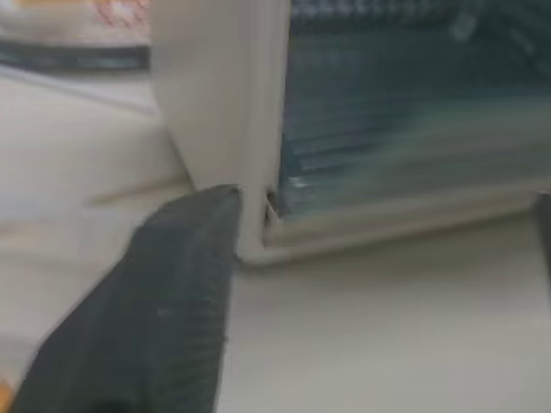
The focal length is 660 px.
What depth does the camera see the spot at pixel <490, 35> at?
18.1 inches
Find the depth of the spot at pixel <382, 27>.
18.2 inches
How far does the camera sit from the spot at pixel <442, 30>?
18.6 inches
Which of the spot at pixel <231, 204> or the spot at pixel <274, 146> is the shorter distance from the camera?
the spot at pixel <231, 204>
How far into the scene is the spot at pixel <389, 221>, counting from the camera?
11.6 inches
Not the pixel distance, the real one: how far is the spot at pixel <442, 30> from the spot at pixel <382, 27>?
1.9 inches
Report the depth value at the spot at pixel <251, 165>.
10.3 inches
